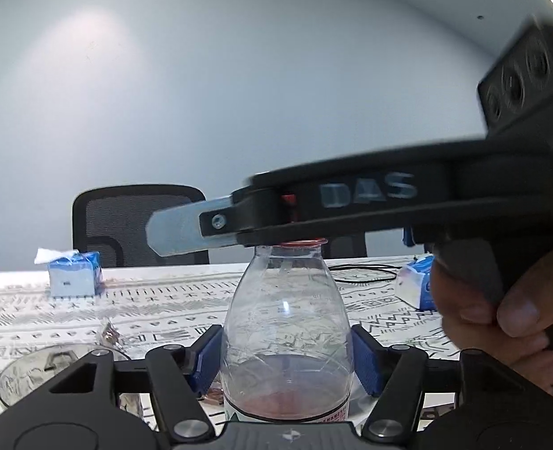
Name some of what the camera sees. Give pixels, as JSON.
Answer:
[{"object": "clear plastic bottle", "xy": [287, 336]}]

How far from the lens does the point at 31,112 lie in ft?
4.339

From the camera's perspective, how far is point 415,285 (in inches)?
21.58

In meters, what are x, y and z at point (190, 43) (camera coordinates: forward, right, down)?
(1.626, -0.485, -1.029)

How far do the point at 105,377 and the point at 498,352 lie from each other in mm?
138

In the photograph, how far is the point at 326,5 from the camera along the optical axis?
6.229 ft

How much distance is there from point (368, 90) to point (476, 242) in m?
2.162

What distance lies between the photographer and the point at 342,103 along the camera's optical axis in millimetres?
1939

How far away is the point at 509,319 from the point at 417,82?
2.527 meters

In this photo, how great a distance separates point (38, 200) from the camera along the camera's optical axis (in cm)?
136.6

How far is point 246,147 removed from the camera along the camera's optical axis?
1.760 meters

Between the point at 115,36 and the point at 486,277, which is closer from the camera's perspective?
the point at 486,277

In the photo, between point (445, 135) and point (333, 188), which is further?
point (445, 135)

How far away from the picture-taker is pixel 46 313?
17.84 inches

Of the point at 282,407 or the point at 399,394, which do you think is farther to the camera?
the point at 282,407

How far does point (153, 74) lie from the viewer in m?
1.566

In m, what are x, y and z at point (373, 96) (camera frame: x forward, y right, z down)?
(2.016, 0.627, -0.861)
